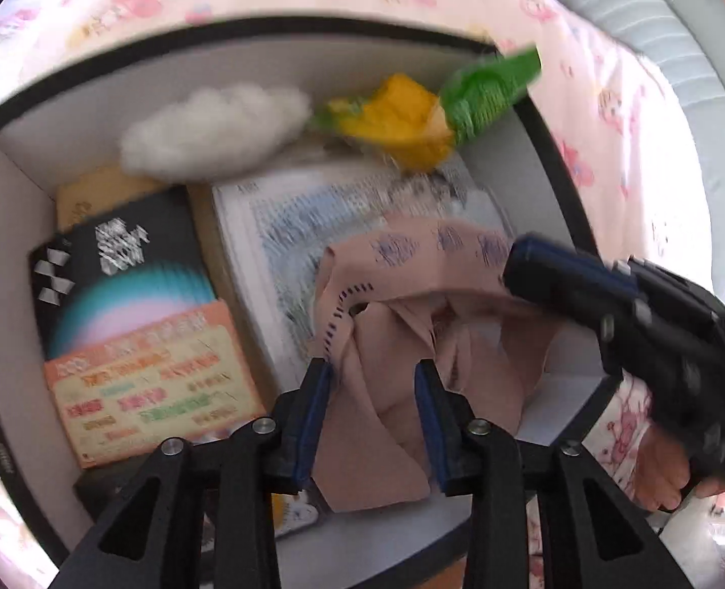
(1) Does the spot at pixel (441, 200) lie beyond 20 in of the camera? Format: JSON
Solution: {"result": false}
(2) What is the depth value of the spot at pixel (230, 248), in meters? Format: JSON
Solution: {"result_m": 0.151}
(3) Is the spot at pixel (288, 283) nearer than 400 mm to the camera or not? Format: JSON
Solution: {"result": true}
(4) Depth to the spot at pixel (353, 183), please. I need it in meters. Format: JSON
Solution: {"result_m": 0.176}
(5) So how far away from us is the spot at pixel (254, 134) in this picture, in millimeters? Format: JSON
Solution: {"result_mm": 129}
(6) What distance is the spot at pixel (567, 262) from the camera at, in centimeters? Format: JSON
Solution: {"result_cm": 10.8}
